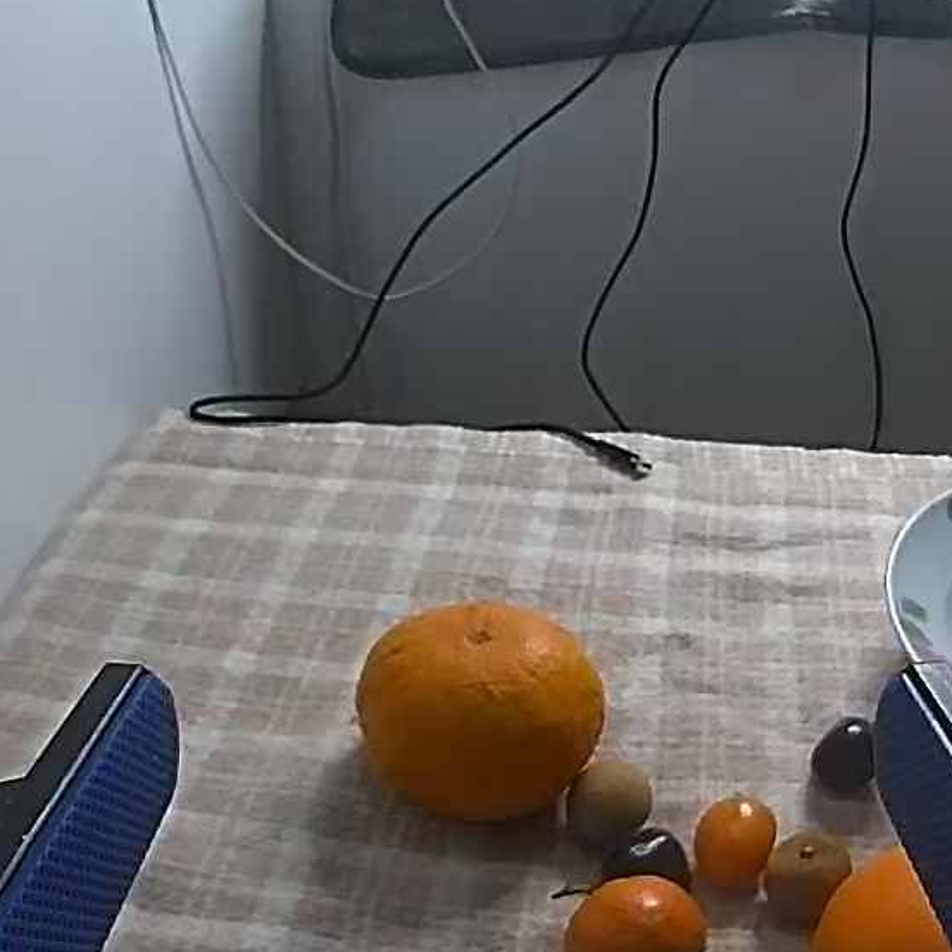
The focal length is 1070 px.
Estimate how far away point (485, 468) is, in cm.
48.1
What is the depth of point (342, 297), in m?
0.769
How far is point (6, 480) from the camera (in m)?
0.410
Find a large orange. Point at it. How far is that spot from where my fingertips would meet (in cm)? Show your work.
Where the fingertips would meet: at (526, 669), depth ≈ 13.1 cm
Large orange: at (475, 704), depth ≈ 29.1 cm
Forward = object depth - fingertip depth = 29.1 - 13.1 = 16.0 cm
Right of the fingertips ≈ -1.5 cm
Down from the fingertips ≈ 5.3 cm
Straight-line distance = √(forward² + right² + down²) = √(16.0² + (-1.5)² + 5.3²) = 16.9 cm
